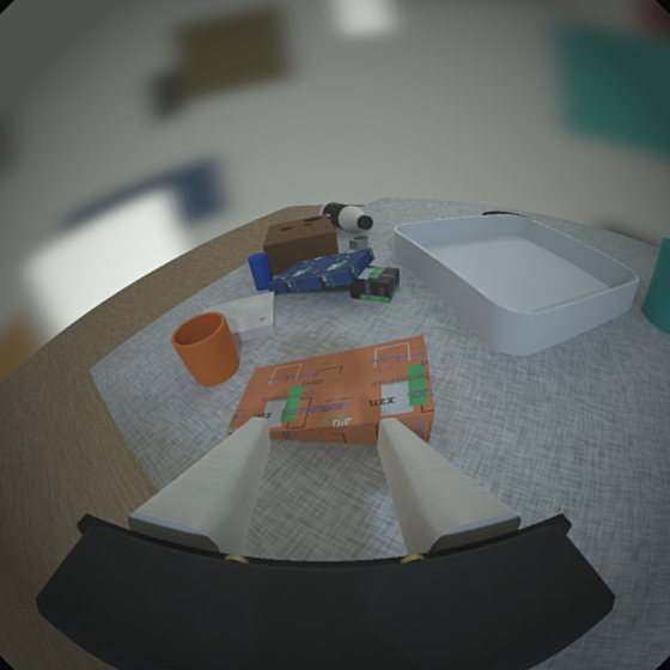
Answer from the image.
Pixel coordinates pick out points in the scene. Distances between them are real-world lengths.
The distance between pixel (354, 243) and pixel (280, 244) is 0.14 m.
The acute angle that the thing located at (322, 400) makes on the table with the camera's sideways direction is 8 degrees.
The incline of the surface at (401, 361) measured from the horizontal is 13 degrees.
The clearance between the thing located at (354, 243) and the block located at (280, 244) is 0.03 m.
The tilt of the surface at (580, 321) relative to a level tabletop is 90 degrees.
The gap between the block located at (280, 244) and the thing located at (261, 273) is 0.02 m.
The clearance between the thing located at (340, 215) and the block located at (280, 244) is 0.04 m.
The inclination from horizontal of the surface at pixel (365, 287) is 89 degrees.
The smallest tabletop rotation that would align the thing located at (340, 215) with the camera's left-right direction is 63 degrees.
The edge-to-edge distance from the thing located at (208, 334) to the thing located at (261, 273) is 0.14 m.
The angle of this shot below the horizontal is 36 degrees.
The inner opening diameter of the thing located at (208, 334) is 0.05 m.
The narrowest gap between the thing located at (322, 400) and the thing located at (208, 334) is 0.02 m.
